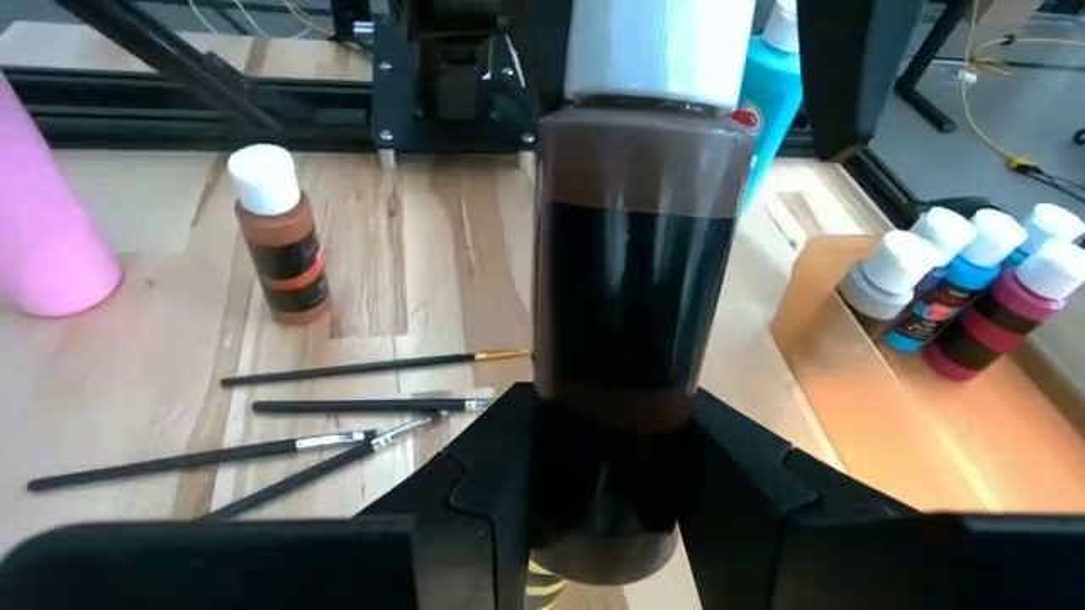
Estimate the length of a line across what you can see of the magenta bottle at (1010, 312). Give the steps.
True size ≈ 3.2 cm
Endpoints: (991, 290), (1027, 333)
Size in pixels = √((1027 − 991)² + (333 − 290)²) = 56 px
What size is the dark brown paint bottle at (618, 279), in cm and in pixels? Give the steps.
True size ≈ 8.0 cm
Endpoints: (562, 574), (658, 75)
Size in pixels = √((658 − 562)² + (574 − 75)²) = 508 px
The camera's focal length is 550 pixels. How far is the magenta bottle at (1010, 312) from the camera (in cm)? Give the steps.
Distance = focal length × true size / size in pixels = 550 × 3.2 / 56 = 31.4 cm
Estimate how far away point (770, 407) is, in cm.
32.4
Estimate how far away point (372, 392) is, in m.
0.290
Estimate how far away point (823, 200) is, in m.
0.478
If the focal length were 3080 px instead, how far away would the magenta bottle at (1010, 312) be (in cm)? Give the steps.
Distance = focal length × true size / size in pixels = 3080 × 3.2 / 56 = 176.0 cm
